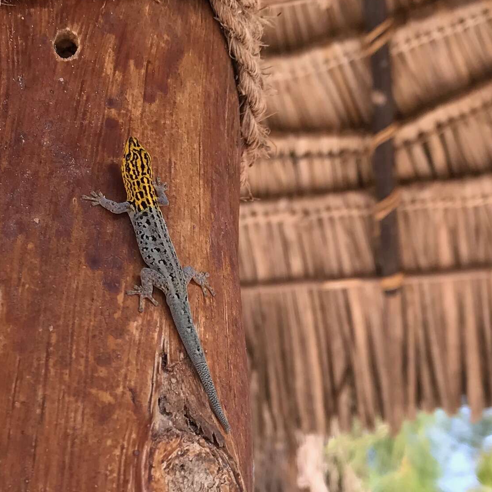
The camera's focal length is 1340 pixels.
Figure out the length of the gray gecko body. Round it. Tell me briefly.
It comes to about 8 centimetres.

